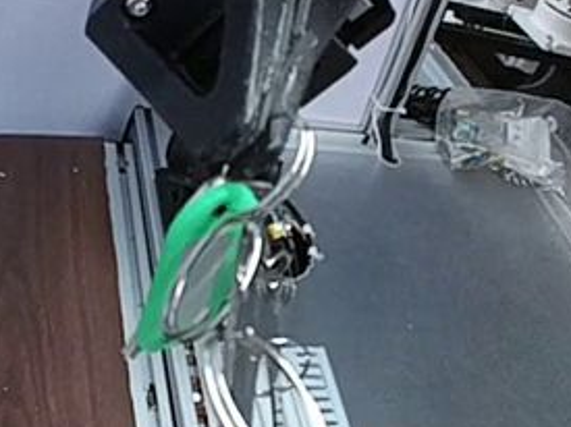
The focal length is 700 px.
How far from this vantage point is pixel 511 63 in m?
1.263

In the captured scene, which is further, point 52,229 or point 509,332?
point 509,332

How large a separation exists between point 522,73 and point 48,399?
110.2 centimetres

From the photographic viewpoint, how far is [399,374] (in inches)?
22.75

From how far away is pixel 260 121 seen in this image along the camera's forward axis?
13.7 cm

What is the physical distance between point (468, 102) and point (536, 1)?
51.2 cm

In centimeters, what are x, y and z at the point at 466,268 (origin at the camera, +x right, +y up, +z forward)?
(18.8, -5.6, 71.1)

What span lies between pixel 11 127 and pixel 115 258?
24.5 cm

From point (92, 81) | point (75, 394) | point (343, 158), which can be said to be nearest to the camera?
point (75, 394)

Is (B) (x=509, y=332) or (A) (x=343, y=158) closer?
(B) (x=509, y=332)

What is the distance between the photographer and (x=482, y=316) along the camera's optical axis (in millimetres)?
663

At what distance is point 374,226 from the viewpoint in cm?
72.2

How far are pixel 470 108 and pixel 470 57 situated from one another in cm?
35.0

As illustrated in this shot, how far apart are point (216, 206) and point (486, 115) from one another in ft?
2.730

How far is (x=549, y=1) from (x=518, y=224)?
0.649 metres

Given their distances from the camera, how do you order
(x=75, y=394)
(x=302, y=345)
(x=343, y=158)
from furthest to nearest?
(x=343, y=158) > (x=302, y=345) > (x=75, y=394)

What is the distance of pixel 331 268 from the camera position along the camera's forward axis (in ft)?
2.152

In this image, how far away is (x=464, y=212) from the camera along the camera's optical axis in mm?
787

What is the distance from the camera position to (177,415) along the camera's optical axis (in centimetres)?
49.2

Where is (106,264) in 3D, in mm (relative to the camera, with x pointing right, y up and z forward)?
(-153, -43, 584)

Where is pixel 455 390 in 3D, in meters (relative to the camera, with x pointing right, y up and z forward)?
(0.149, -0.151, 0.580)

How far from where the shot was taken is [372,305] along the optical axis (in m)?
0.633
